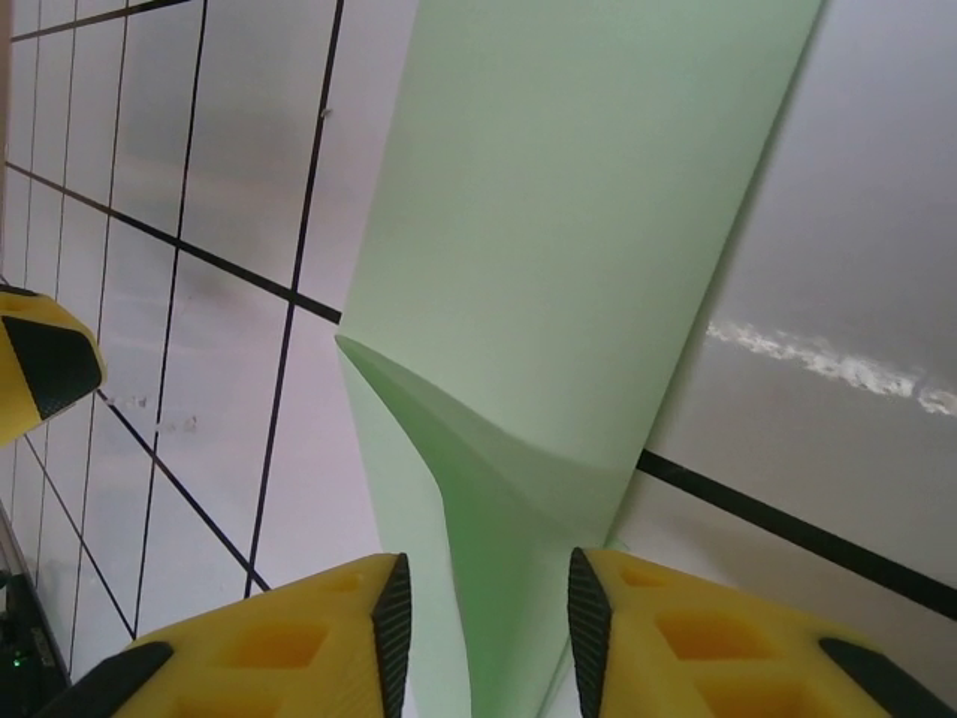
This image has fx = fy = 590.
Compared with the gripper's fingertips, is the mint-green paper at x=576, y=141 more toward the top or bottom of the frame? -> top
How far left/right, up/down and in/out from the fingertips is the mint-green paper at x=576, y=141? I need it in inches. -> right: 0.7; up: 2.4; forward: 2.2
